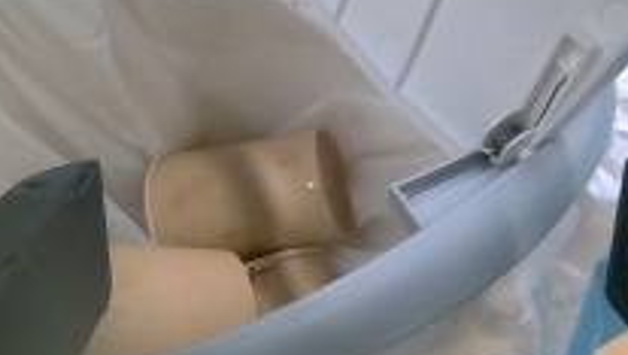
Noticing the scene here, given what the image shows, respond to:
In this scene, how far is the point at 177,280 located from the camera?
241 mm

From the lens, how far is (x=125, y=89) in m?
0.283

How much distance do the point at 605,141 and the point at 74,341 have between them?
11.2 centimetres

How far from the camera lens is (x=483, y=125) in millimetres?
149

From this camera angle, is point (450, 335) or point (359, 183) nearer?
point (450, 335)

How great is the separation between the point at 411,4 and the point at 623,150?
0.198ft

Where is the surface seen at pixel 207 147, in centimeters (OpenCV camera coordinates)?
(-5.2, -1.5, 32.2)

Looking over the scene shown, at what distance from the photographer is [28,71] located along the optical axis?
9.56 inches

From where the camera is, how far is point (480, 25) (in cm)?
14.5

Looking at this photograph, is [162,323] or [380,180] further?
[380,180]

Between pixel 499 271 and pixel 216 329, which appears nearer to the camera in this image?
pixel 499 271

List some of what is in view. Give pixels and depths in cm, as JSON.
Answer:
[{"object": "liner", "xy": [7, 50], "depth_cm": 23.2}]

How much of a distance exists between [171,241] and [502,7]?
204 mm

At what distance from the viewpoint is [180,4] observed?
260 millimetres

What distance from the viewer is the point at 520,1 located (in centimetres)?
13.3

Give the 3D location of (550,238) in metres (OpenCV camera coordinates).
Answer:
(0.047, 0.012, 0.134)

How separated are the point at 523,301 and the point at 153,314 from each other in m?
0.141

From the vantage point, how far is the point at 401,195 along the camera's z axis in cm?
13.2
